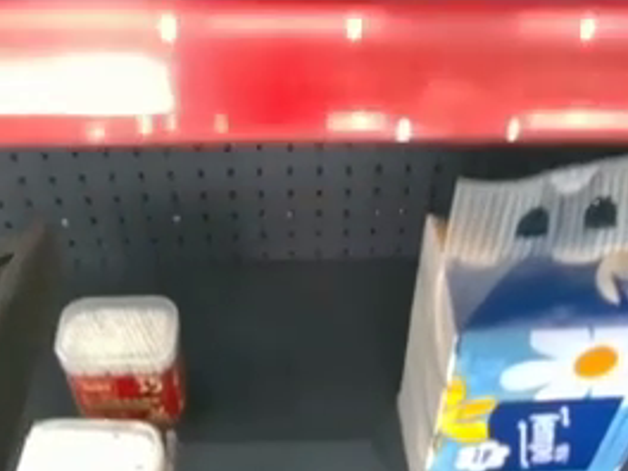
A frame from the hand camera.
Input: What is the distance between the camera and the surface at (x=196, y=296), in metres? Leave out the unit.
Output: 0.698
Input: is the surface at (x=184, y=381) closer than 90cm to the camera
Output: Yes.
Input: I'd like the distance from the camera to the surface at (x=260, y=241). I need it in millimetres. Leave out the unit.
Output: 712
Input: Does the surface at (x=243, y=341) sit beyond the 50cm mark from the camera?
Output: Yes.
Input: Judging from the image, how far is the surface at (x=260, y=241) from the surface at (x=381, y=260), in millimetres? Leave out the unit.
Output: 115
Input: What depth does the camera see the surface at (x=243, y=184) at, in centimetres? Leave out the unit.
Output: 66.6
